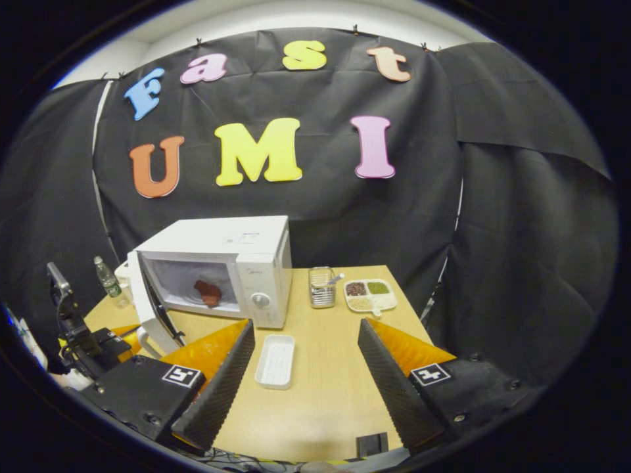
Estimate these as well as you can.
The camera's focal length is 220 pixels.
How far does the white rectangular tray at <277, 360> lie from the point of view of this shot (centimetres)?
39.7
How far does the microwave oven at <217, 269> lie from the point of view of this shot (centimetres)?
68.5
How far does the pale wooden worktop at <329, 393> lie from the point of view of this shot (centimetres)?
32.1
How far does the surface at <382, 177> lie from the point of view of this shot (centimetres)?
80.1
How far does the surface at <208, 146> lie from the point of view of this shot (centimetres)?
73.7
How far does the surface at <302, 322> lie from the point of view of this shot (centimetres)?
55.3
